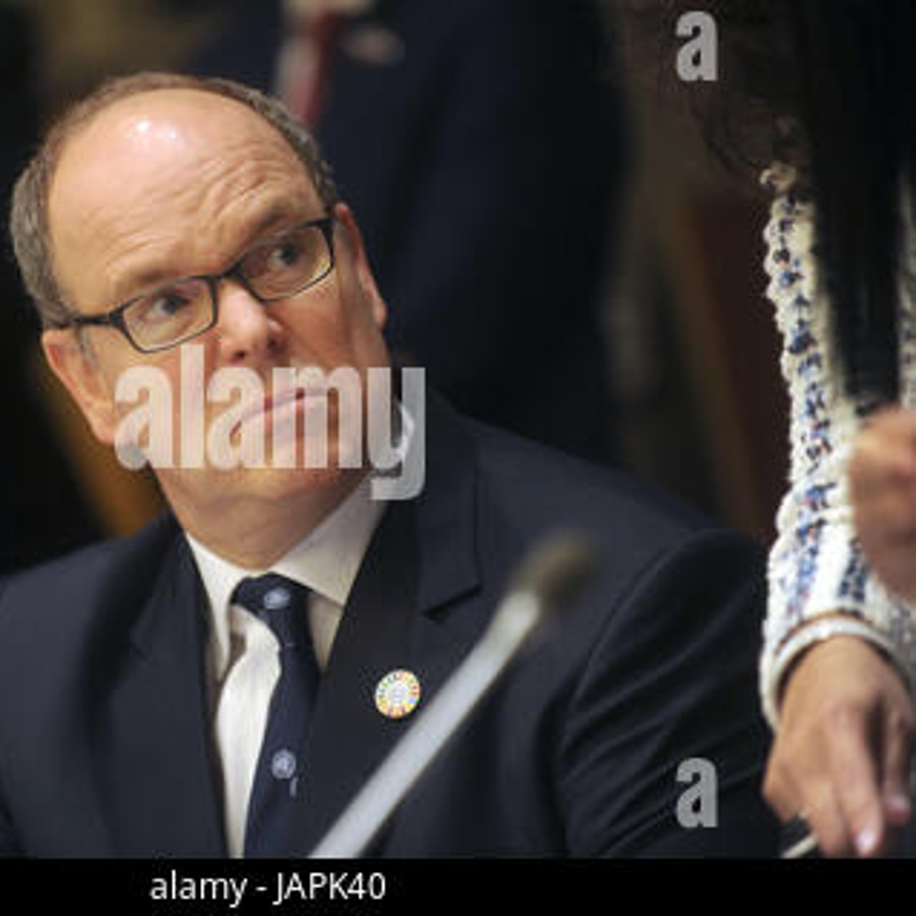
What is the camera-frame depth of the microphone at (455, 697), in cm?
470.6
